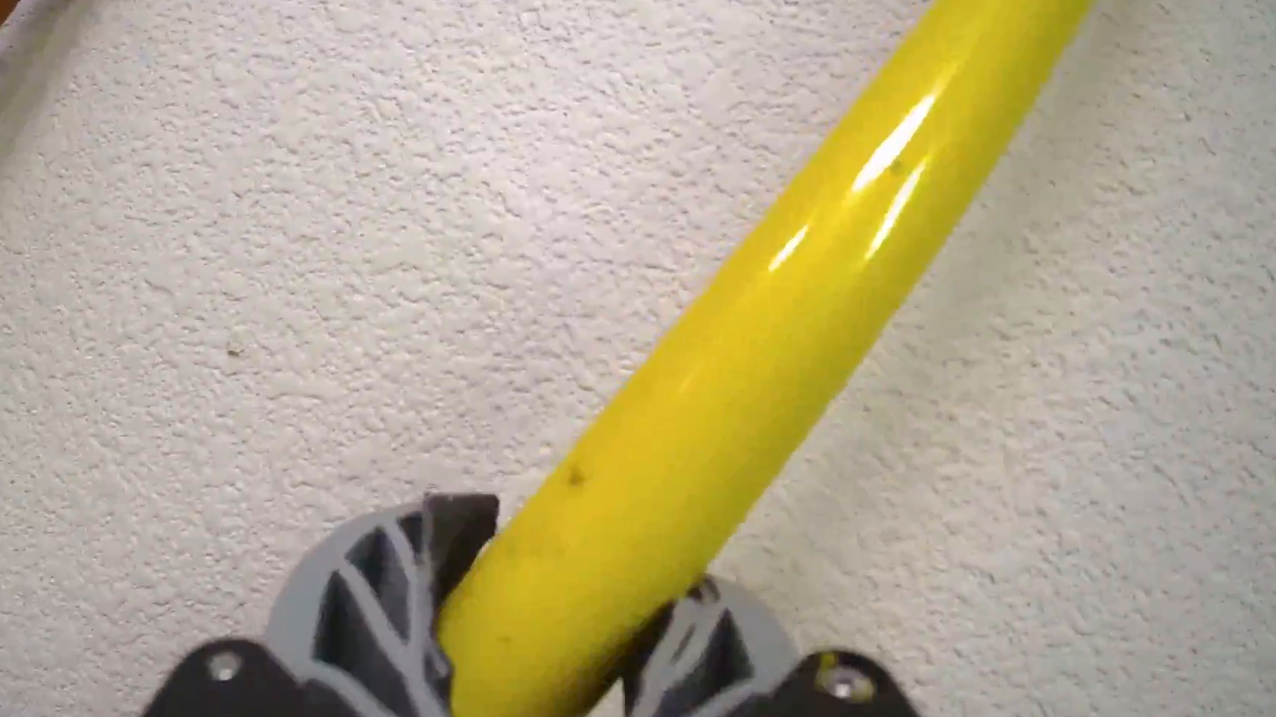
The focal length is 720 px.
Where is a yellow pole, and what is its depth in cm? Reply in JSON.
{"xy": [643, 501], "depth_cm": 9.4}
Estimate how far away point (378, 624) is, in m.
0.082
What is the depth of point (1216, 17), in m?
0.155
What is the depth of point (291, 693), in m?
0.072
